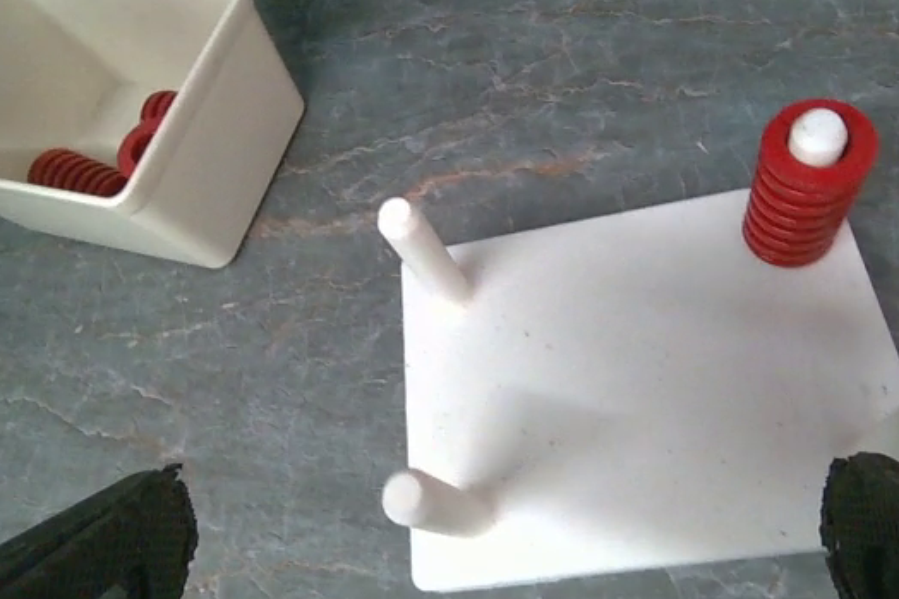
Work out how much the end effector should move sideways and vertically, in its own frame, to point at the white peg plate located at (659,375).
54 mm right and 53 mm down
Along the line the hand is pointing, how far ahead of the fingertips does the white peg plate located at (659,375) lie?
105 mm
